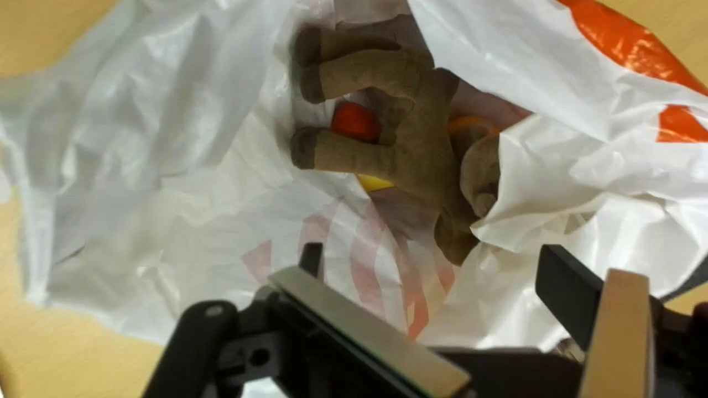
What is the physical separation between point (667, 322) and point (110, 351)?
528 mm

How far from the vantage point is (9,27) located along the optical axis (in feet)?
0.962

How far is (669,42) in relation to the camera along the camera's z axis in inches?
15.36

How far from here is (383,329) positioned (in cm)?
9.1

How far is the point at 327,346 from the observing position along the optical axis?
0.298 ft

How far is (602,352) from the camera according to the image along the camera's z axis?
3.40 inches

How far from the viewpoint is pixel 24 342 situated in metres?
0.434

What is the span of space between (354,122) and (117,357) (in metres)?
0.396

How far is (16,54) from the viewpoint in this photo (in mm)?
302

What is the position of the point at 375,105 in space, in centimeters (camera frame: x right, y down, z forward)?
(1.6, -7.9, 33.7)

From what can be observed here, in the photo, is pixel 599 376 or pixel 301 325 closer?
pixel 599 376

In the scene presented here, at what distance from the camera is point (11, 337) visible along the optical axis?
1.402 ft

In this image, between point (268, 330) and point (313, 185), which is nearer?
point (268, 330)

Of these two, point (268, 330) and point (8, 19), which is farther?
point (8, 19)

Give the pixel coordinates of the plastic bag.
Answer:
(182, 221)

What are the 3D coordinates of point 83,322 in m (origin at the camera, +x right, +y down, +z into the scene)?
(-0.293, 0.131, 0.437)

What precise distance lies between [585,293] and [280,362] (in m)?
0.098

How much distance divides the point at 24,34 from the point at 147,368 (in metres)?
0.378
